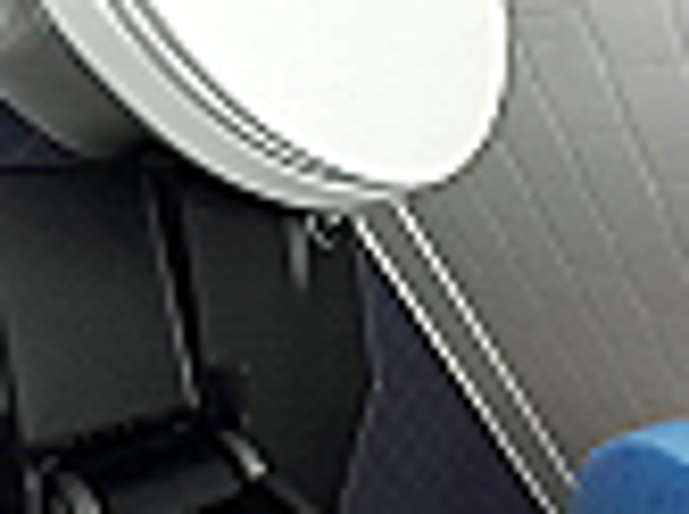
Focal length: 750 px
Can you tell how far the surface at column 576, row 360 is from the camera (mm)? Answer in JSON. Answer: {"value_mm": 1199}
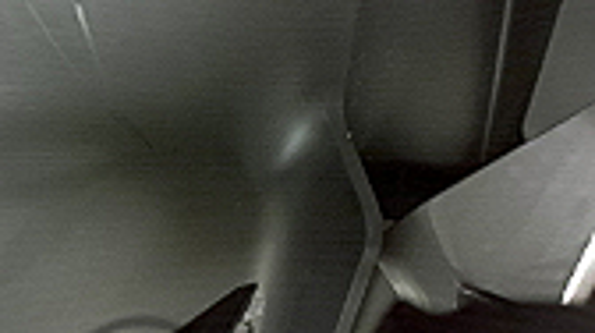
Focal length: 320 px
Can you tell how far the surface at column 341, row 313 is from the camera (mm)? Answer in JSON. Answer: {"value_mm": 158}
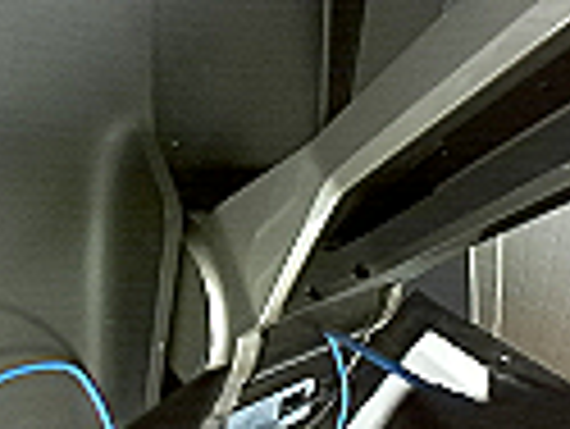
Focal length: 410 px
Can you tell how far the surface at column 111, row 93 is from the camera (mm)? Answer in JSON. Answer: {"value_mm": 238}
